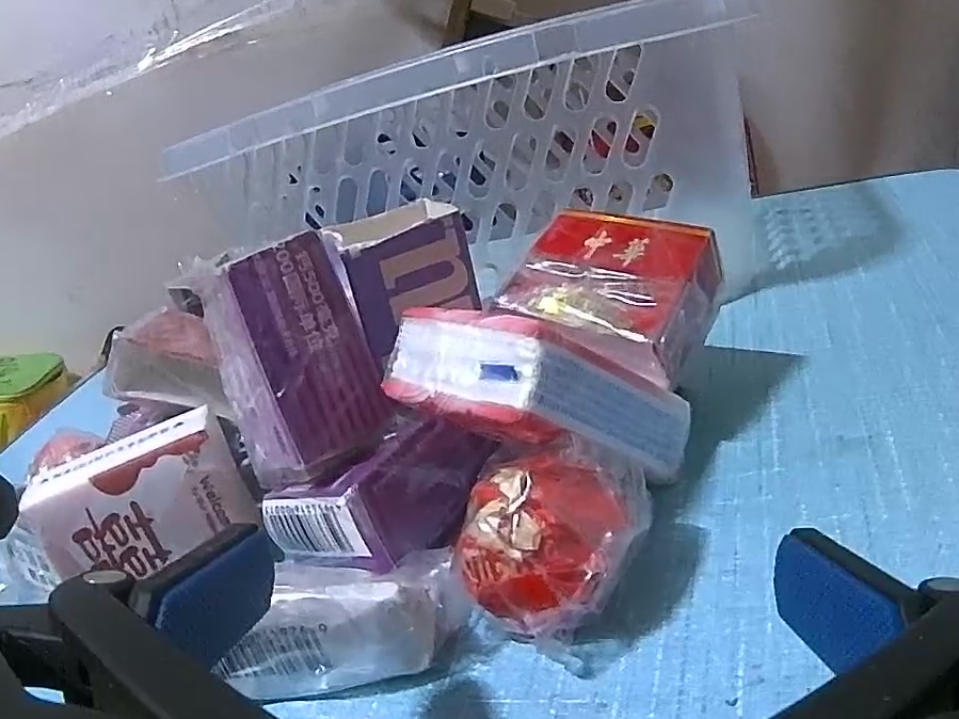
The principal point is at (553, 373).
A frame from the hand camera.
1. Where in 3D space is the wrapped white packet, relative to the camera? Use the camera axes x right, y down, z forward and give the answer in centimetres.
(-4.7, 7.1, 18.1)
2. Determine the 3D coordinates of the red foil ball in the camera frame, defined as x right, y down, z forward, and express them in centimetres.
(0.2, 4.4, 17.6)
